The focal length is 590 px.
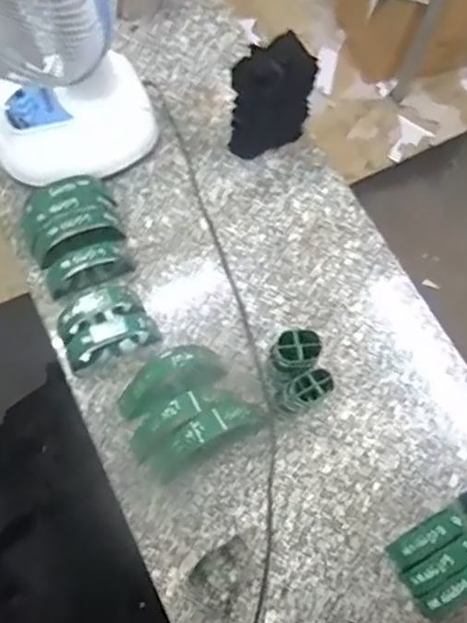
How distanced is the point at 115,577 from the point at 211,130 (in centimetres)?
80.0

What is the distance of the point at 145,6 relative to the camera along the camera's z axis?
116.4cm

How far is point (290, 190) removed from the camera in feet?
3.396

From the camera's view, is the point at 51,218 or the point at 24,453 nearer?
the point at 51,218

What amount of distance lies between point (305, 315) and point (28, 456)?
0.565 m

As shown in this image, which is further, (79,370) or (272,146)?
(272,146)

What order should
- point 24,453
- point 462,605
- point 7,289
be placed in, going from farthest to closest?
point 7,289 → point 24,453 → point 462,605

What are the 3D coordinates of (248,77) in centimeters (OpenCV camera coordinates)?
(2.1, -34.6, 92.8)

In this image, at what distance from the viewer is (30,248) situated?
945 millimetres

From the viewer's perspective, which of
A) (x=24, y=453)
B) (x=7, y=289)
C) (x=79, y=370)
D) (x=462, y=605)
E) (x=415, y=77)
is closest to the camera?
(x=462, y=605)

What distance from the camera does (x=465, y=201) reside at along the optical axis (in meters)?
1.716

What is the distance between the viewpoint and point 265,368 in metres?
0.877

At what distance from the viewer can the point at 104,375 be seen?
0.872 metres

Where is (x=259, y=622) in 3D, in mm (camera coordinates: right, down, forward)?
(34, 399, 731)

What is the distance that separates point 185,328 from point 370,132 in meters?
1.428

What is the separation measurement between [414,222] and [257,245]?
855 mm

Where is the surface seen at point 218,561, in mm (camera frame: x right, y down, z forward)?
(-20, 331, 758)

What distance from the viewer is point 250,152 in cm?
104.1

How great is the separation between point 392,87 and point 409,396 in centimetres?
157.2

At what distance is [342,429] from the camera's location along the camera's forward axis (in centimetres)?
85.8

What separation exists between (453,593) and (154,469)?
1.338 ft

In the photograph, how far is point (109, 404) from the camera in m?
0.854

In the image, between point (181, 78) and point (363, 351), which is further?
point (181, 78)
